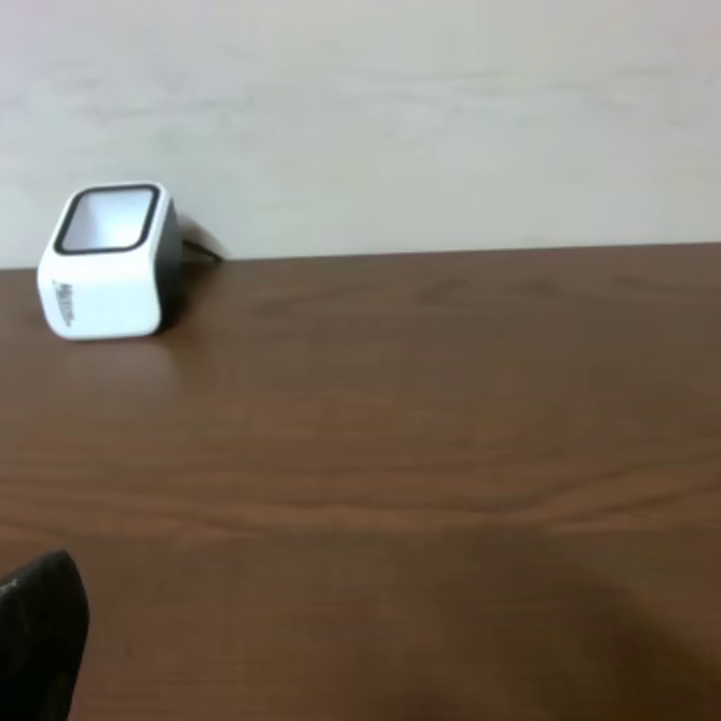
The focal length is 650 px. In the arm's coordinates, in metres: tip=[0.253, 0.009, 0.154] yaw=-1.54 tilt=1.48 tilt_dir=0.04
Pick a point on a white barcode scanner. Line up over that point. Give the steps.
White barcode scanner: at (109, 279)
Going straight down, the gripper lands: below the image
Offset right in the image ≈ -0.219 m
Offset up in the image ≈ 0.369 m
Image right, in the arm's axes = (cos(yaw), sin(yaw)) = (cos(-1.54), sin(-1.54)) = (0.031, -1.000)
Image up, in the arm's axes = (-sin(yaw), cos(yaw)) = (1.000, 0.031)
Move = offset right × image right + offset up × image up = -0.219 × (0.031, -1.000) + 0.369 × (1.000, 0.031) = (0.362, 0.230) m
New position = tip + move = (0.253, 0.009) + (0.362, 0.230) = (0.615, 0.239) m
Length of the move = √(0.362² + 0.230²) = 0.429 m
Lined up before moving (within 0.02 m)? 0.429 ≥ 0.02, so no
